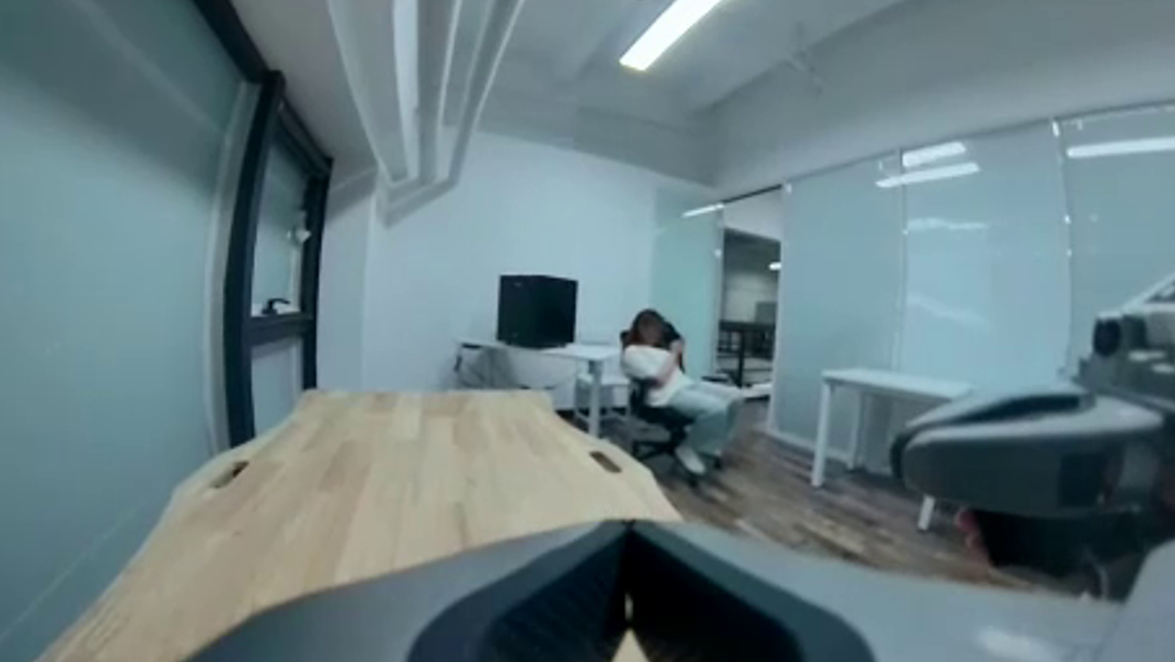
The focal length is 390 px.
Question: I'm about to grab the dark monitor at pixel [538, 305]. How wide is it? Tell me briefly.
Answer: About 0.55 metres, judging by the image.

